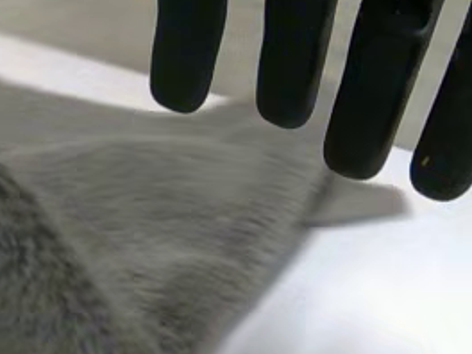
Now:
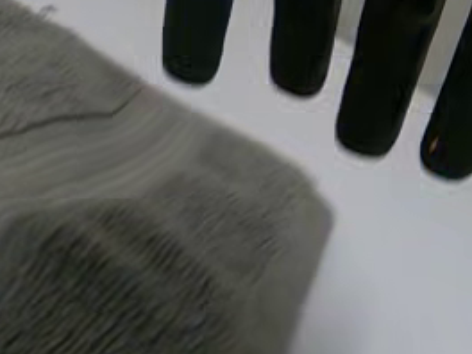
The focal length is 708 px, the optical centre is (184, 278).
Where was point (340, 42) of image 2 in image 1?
hidden
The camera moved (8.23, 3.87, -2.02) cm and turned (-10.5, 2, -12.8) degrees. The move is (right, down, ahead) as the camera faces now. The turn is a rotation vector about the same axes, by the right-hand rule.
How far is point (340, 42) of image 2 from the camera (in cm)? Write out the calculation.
In image 1: hidden, so can't triangulate
Depth ≈ 60.3 cm
